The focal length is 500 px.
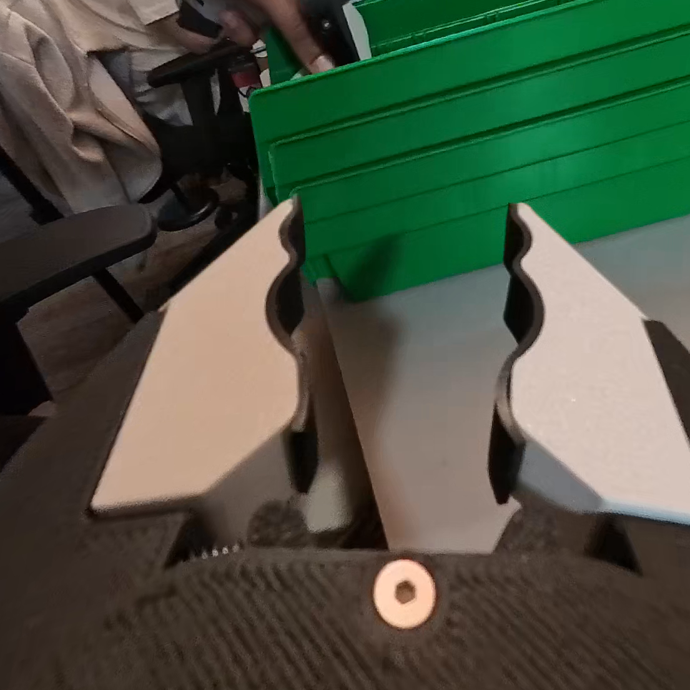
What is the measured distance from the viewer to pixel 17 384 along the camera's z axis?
49.6 centimetres

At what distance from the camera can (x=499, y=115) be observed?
0.707ft

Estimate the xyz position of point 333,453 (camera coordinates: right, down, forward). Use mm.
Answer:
(-3, 55, 300)

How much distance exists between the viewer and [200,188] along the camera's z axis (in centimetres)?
166.4

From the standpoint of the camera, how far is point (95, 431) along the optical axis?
7.9 centimetres

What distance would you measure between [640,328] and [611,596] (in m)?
0.05

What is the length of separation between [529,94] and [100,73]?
0.95 metres

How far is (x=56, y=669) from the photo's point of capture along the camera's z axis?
0.06m

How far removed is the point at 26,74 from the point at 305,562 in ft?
3.32

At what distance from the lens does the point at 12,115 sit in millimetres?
922

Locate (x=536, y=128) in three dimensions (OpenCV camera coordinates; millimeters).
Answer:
(96, -108, 224)

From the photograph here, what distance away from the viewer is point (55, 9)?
84.3cm

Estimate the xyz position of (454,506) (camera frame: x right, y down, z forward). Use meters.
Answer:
(0.051, 0.067, 0.236)

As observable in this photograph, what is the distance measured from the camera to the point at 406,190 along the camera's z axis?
0.829 feet

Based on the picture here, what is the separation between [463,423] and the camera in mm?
258
